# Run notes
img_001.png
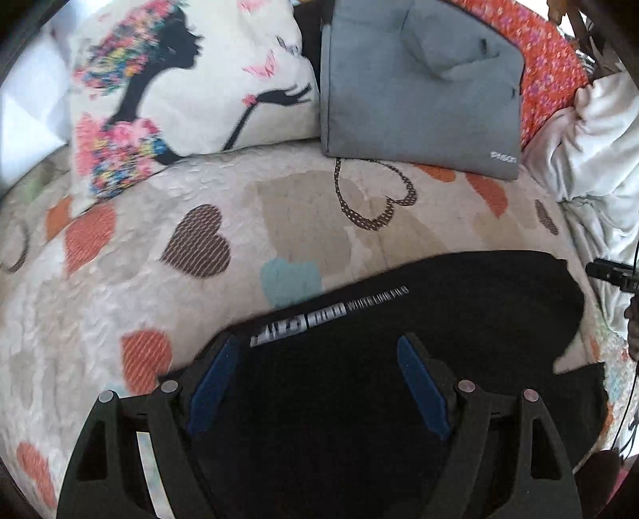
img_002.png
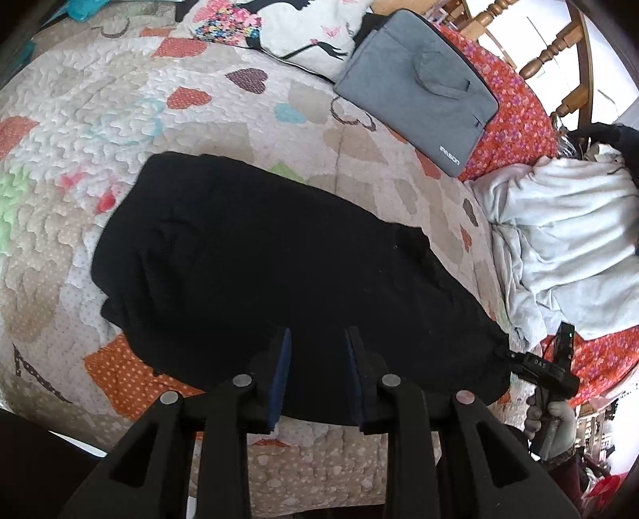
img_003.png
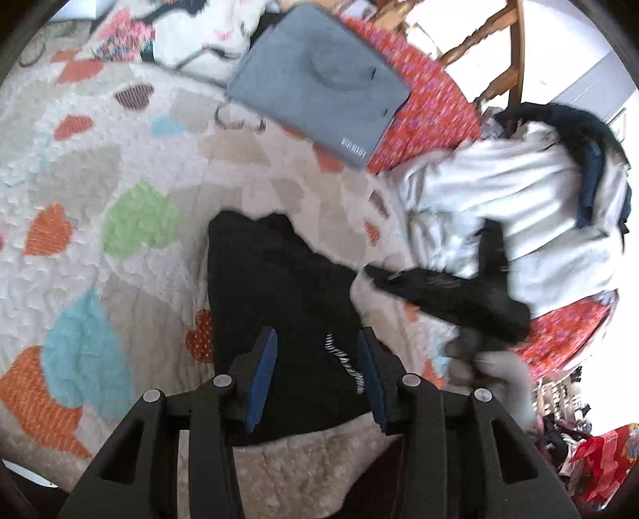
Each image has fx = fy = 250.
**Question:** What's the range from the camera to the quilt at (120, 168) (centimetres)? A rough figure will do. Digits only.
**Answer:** 19

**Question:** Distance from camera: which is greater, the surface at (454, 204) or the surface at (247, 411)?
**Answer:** surface at (454, 204)

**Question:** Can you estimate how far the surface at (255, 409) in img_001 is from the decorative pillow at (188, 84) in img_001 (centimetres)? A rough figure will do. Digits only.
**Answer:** 30

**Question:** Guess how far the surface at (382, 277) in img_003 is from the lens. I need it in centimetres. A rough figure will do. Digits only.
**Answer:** 26

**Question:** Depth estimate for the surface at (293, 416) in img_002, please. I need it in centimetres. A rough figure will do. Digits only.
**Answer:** 15

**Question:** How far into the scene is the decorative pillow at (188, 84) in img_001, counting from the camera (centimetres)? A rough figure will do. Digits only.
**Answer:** 18

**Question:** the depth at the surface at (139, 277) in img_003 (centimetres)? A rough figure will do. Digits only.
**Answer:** 17

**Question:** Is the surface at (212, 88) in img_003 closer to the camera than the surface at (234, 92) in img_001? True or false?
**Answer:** False.

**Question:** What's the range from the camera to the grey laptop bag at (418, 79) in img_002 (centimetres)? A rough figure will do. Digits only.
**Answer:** 38

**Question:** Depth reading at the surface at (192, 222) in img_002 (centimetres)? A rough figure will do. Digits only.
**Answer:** 16

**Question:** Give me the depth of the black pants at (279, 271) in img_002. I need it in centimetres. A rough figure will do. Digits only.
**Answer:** 18

